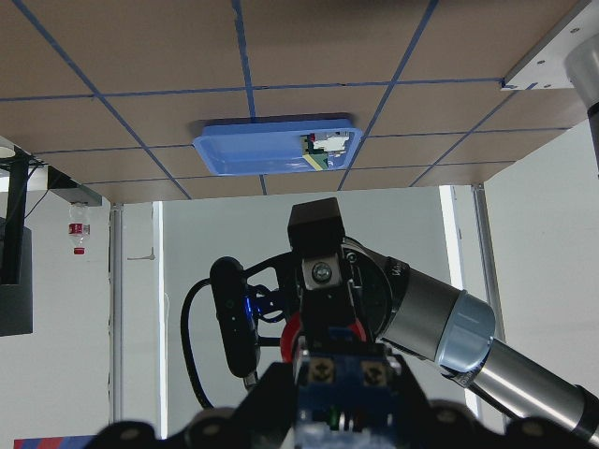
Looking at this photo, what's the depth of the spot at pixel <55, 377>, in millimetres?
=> 2362
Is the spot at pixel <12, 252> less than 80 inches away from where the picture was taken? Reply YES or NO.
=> YES.
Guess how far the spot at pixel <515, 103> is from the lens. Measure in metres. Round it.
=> 0.83
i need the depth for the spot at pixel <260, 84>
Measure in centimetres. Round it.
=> 70
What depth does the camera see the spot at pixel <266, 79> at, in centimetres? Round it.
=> 68
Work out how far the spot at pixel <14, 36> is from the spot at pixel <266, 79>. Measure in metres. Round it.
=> 0.34
